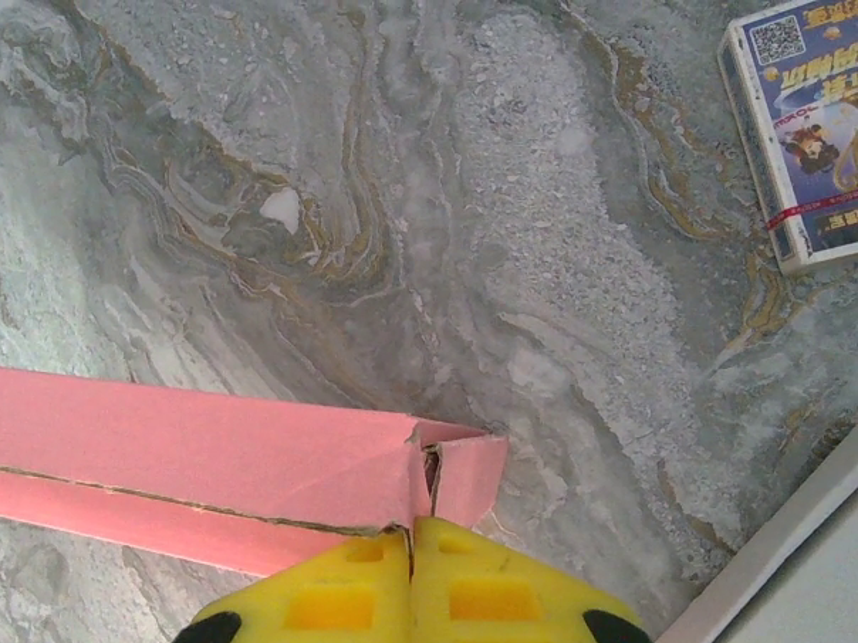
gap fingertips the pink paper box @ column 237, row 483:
3 centimetres.
